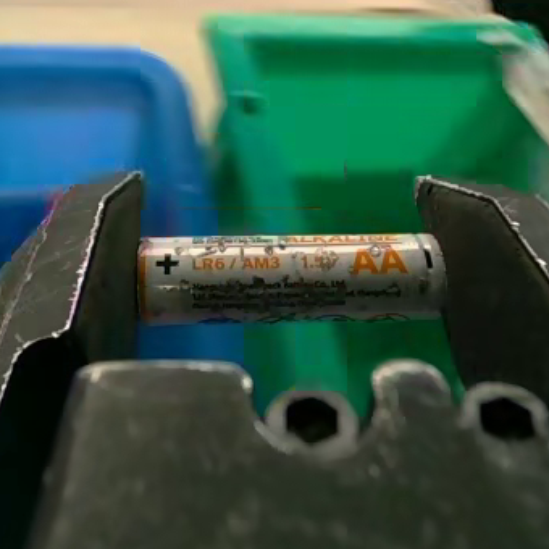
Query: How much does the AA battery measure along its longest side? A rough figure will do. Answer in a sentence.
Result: I'd put the AA battery at 5 cm.
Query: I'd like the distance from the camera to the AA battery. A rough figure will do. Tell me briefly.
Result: Roughly 10 cm from the viewpoint.
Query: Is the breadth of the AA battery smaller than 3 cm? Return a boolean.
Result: true
